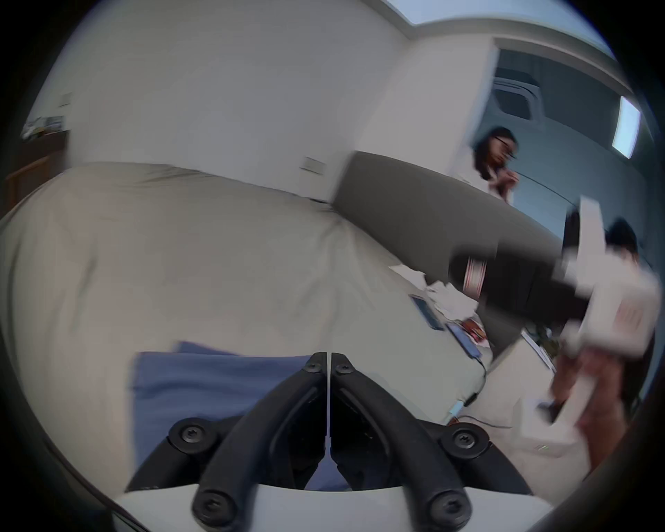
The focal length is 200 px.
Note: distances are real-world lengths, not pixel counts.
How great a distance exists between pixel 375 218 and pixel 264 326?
0.964 meters

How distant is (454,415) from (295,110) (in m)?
1.652

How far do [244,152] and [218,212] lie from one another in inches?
27.60

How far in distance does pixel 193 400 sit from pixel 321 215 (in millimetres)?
1233

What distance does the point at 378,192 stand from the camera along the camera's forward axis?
3.670 feet

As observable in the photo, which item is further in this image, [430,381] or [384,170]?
[384,170]

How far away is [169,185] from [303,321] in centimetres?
91.1

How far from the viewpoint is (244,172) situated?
1.141m

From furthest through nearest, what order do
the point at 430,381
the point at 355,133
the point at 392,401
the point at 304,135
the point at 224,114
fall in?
the point at 355,133, the point at 304,135, the point at 224,114, the point at 430,381, the point at 392,401

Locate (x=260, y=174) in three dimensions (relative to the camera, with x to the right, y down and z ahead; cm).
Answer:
(-50.1, -63.9, 120.5)

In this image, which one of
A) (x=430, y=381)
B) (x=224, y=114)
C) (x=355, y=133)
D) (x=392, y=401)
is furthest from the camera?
(x=355, y=133)

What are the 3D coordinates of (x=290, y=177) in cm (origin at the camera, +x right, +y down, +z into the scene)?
(-31.2, -65.0, 132.1)

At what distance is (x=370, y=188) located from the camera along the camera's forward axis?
117.3cm

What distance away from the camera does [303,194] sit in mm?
1447

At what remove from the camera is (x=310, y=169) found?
135.4 centimetres

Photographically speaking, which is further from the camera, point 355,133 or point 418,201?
point 355,133

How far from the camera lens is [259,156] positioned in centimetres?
113.0

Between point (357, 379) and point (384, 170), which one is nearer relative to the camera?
point (357, 379)

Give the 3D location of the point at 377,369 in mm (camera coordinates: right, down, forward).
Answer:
(86, 199, 343)

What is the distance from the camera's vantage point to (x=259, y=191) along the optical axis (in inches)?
46.37

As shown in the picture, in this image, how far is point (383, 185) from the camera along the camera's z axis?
1084 millimetres

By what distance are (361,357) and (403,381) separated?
0.337 feet

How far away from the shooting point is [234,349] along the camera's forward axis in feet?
0.840
